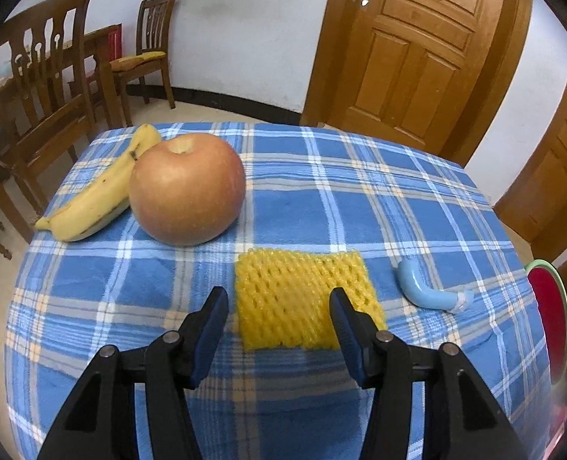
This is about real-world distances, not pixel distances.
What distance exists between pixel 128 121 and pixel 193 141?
4.946 feet

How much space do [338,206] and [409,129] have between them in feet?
4.538

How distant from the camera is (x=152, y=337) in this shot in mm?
100

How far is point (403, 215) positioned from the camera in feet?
0.632

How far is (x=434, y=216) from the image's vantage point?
0.202 m

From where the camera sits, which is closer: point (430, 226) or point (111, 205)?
point (111, 205)

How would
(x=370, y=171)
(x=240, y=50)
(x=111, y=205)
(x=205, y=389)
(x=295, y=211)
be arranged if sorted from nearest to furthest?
1. (x=205, y=389)
2. (x=111, y=205)
3. (x=295, y=211)
4. (x=370, y=171)
5. (x=240, y=50)

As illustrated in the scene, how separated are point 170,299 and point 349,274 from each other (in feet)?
0.339

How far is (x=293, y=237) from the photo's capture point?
15.8cm

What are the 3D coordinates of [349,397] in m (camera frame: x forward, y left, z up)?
(0.097, -0.036, -0.090)

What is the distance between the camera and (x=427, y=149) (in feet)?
3.961

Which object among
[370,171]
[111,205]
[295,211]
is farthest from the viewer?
[370,171]

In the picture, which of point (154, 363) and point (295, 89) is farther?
point (295, 89)

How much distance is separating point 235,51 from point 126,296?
4.769 feet

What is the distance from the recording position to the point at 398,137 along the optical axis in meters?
1.247

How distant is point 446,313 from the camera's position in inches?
5.32

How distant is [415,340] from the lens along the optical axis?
4.78 inches

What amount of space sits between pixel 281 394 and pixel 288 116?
1.398m

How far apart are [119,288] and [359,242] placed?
0.166m

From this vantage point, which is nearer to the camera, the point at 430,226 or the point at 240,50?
the point at 430,226

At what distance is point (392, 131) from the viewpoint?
4.091 feet

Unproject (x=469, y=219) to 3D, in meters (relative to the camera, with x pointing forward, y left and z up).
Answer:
(0.215, -0.225, 0.013)

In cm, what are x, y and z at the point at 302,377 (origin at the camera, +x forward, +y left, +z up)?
(10.3, -1.0, -7.6)
